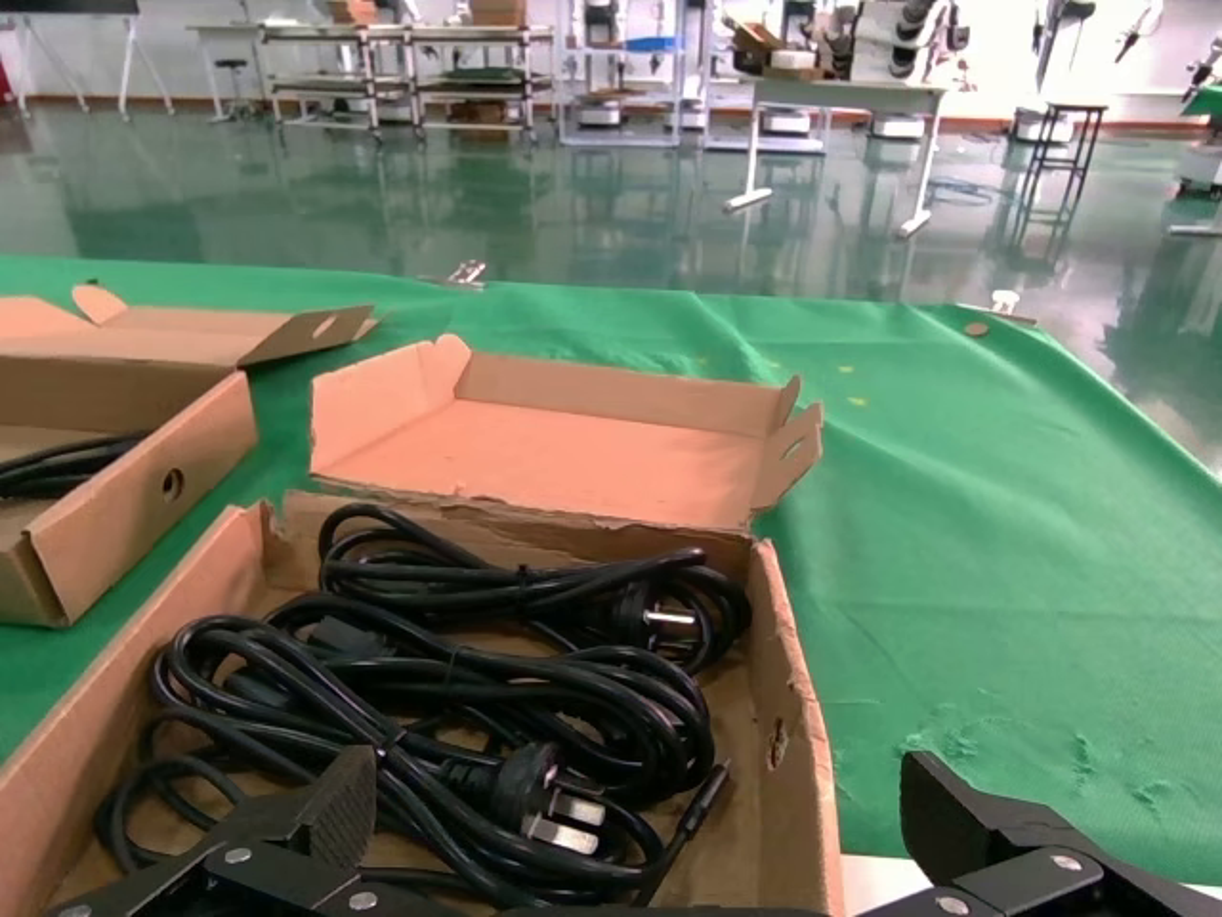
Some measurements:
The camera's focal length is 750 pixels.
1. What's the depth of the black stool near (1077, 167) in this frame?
159.6 inches
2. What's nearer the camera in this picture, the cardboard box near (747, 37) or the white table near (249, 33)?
the cardboard box
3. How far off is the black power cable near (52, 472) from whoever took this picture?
16.7 inches
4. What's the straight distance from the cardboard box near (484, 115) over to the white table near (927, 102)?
126.9 inches
